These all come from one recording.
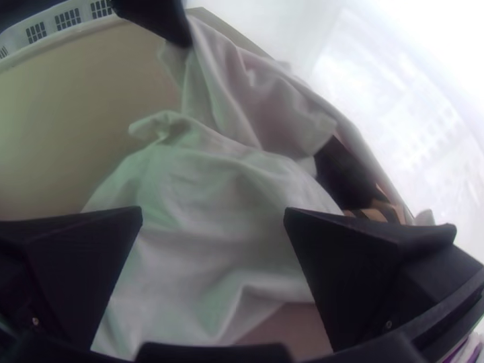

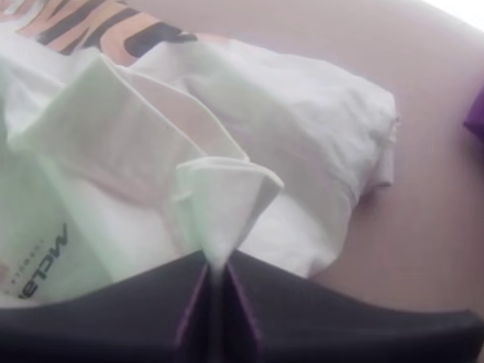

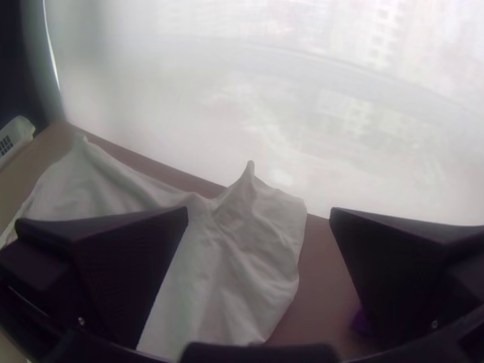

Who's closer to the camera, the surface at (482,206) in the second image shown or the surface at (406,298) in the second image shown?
The surface at (406,298) in the second image shown.
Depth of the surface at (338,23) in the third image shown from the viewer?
32.2 cm.
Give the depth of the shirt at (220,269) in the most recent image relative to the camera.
31.6 cm.
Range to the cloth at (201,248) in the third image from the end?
18.7 cm.
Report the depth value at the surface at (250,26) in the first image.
62.6 cm.
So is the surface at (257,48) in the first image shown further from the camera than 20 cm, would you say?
Yes.
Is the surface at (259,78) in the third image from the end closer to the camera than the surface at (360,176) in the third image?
Yes.
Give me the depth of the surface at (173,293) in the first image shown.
17.7 cm.
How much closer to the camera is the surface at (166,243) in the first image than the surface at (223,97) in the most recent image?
34.2 cm.
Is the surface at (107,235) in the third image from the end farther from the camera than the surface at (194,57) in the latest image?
No.
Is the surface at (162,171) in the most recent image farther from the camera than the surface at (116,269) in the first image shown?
Yes.
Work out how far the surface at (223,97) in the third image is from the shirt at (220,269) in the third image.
38.9 cm.
